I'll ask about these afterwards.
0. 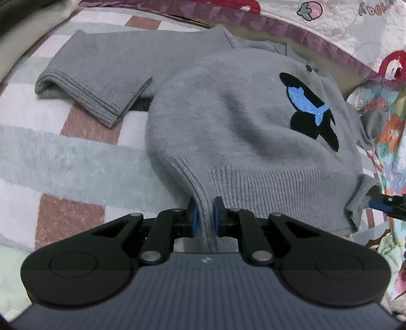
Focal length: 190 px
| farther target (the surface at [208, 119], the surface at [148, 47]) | the surface at [148, 47] |
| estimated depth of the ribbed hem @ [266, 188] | 7.3 inches |
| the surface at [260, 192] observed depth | 7.1 inches |
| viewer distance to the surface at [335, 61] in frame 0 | 17.6 inches |
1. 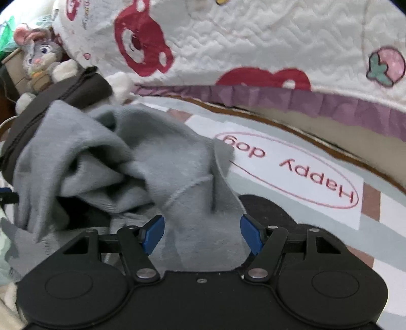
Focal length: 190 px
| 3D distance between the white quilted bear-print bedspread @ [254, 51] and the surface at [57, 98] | 16.5 inches |
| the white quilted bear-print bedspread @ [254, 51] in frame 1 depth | 10.3 inches |
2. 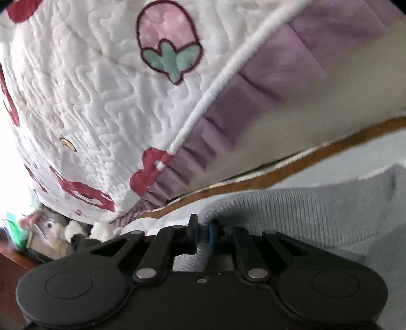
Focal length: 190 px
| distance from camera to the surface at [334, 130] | 6.2 inches |
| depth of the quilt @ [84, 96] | 7.2 inches |
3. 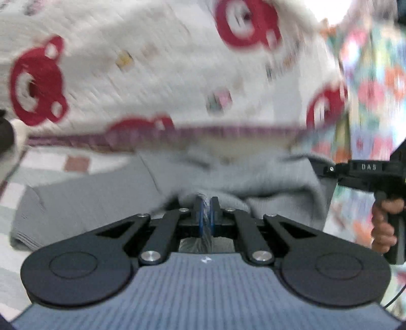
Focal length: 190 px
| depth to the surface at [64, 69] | 12.9 inches |
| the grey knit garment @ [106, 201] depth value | 13.0 inches |
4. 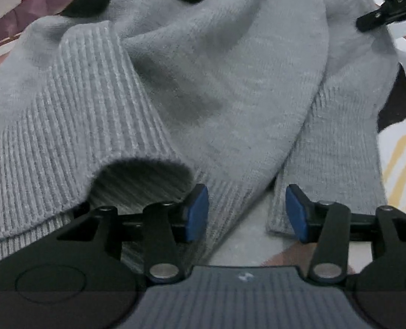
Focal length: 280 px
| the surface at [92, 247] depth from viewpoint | 2.8 inches |
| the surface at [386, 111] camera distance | 8.4 inches |
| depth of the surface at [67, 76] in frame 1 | 21.0 inches |
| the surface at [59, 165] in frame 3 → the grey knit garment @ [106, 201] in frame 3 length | 6.3 inches |
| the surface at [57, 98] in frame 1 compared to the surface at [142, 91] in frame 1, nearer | the surface at [57, 98] in frame 1 |
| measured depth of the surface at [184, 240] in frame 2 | 3.6 inches |
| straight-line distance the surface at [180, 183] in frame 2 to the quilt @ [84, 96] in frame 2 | 7.8 inches |
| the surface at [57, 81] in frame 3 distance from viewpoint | 13.2 inches |
